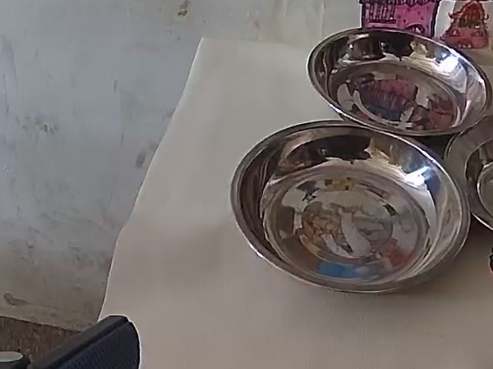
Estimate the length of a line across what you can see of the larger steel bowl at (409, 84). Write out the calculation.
Real size ~ 16.6 cm
Edge pixels: (309, 58), (488, 104)
Size in pixels = sqrt((488 - 309)**2 + (104 - 58)**2) = 185 px
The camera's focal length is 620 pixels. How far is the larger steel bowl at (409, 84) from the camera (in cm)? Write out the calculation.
Distance = focal length * real size / size in pixels = 620 * 16.6 / 185 = 55.6 cm
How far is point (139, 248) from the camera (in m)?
0.404
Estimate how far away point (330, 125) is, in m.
0.468
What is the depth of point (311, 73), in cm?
52.7
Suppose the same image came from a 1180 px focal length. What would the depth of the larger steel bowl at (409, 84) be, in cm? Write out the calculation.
Distance = focal length * real size / size in pixels = 1180 * 16.6 / 185 = 105.9 cm
